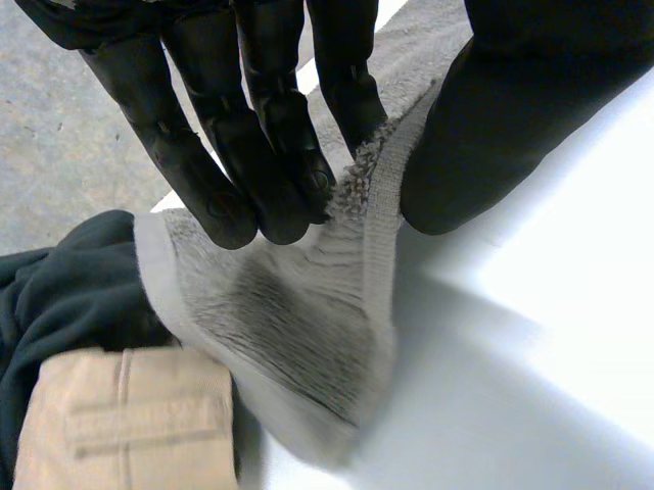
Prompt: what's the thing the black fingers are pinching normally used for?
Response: It's normally used for drying or wiping things.

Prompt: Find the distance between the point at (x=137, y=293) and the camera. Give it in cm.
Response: 20 centimetres

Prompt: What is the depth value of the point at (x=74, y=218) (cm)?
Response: 55 centimetres

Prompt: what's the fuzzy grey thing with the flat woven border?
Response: a grey towel

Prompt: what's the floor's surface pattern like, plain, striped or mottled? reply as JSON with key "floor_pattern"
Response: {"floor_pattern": "mottled"}

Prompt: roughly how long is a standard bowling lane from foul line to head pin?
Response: It's about 18.3 m (60 ft) from the foul line to the head pin.

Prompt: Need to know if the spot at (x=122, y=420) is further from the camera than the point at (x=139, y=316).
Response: Nope

